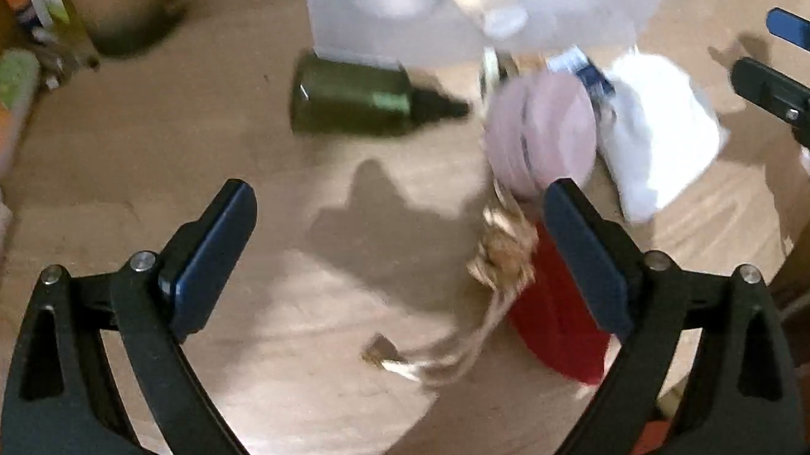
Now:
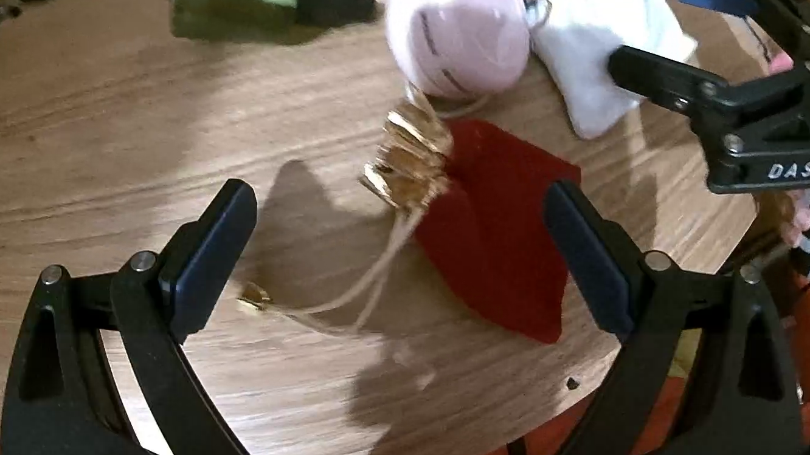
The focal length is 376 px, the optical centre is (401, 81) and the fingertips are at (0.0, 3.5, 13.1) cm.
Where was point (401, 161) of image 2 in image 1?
[503, 258]
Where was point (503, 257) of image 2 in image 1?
[568, 325]
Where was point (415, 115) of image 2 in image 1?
[509, 215]
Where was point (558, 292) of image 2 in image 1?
[604, 347]
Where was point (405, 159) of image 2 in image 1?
[505, 255]
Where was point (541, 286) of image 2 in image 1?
[593, 344]
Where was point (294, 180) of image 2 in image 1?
[402, 262]
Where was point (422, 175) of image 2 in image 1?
[516, 266]
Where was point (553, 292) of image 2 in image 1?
[601, 347]
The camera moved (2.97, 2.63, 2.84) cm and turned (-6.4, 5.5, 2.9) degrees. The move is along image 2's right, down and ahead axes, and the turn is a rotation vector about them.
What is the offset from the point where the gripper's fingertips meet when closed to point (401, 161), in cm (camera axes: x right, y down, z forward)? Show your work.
Same point in image 1: (503, 258)
Lens distortion: too large to triangulate
Depth ≈ 11.4 cm
Right of the camera = (x - centre x) × depth / focal length = (401 - 401) × 11.4 / 376 = 0.0 cm
Down from the camera = (y - centre y) × depth / focal length = (161 - 81) × 11.4 / 376 = 2.4 cm
From the fingertips = (right, down, depth) - fingertips = (0.0, 2.4, 11.4) - (0.0, 3.5, 13.1) = (0.0, -1.1, -1.7) cm
Is that point where the fingertips would close? maybe
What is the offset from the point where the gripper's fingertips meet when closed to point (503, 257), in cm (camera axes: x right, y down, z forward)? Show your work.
Same point in image 1: (568, 325)
Lens distortion: too large to triangulate
Depth ≈ 11.5 cm
Right of the camera ≈ 3.5 cm
Down from the camera ≈ 6.0 cm
From the fingertips = (right, down, depth) - fingertips = (3.5, 6.0, 11.5) - (0.0, 3.5, 13.1) = (3.5, 2.5, -1.6) cm
Is that point where the fingertips would close? no
